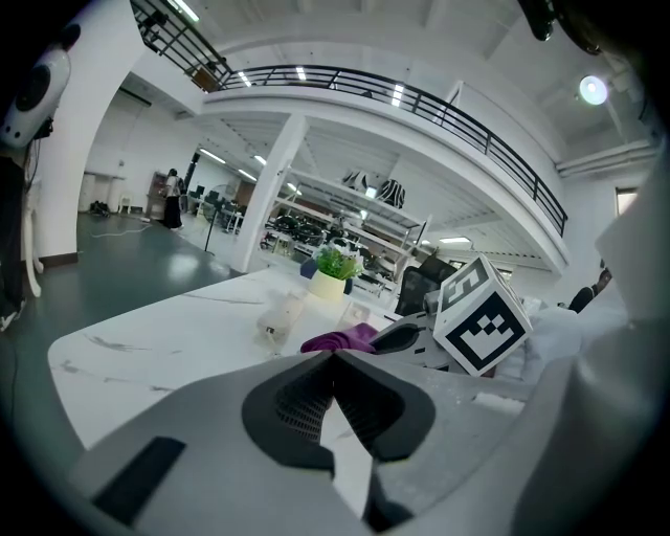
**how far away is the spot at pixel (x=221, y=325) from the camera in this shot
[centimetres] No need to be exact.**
Estimated at 23 centimetres.

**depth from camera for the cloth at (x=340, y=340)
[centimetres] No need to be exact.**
Approximately 19 centimetres.

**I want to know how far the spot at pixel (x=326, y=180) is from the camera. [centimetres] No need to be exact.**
Depth: 182 centimetres.

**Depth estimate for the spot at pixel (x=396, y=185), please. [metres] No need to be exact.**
I'd estimate 1.77 metres.

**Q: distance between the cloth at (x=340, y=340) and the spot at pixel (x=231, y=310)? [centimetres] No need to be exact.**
Around 23 centimetres.

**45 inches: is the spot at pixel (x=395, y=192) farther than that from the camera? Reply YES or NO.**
YES

